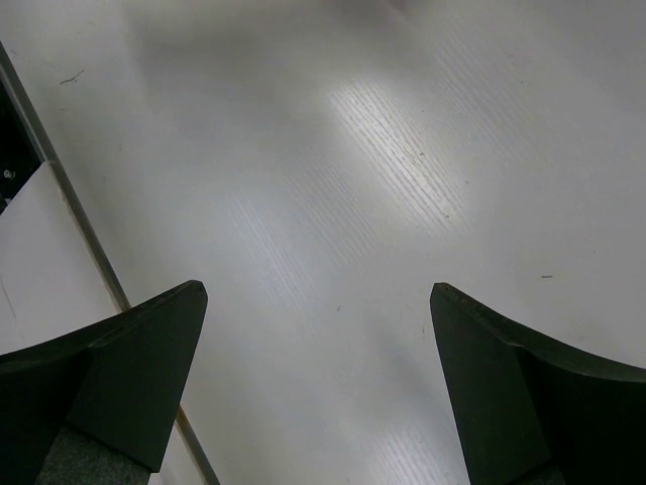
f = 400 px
Q1. How far away from the viewer does pixel (139, 207) sit?
a) 87.3 centimeters
b) 42.1 centimeters
A1. b

Q2. the depth at pixel (296, 66)?
a) 36.3 centimeters
b) 61.4 centimeters
A2. a

Q3. Determine the additional camera distance of pixel (162, 238) over pixel (367, 353).
a) 8.3 centimeters
b) 4.3 centimeters
c) 2.2 centimeters
A3. a

Q4. Next, the distance between pixel (296, 66) and pixel (471, 409).
a) 33.6 centimeters
b) 4.2 centimeters
c) 16.9 centimeters
d) 8.5 centimeters
A4. a

Q5. camera to pixel (471, 409) distance pls
a) 10.7 centimeters
b) 3.3 centimeters
c) 19.2 centimeters
d) 5.9 centimeters
A5. a

